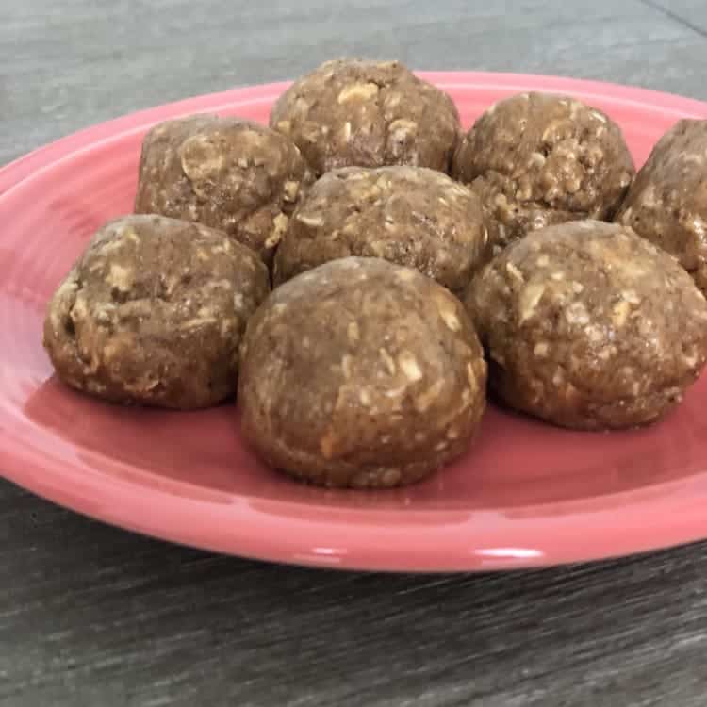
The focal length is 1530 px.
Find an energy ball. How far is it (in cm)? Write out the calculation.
Pixel: (361, 376)
Edges: (238, 384), (485, 370)
Apparent span = √((485 - 238)² + (384 - 370)²) = 247 px
Physical span ≈ 4.1 cm
Distance = focal length · physical span / apparent span = 1530 · 4.1 / 247 = 25.4 cm
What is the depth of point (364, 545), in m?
0.224
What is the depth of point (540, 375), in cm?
27.0
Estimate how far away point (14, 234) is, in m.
0.322
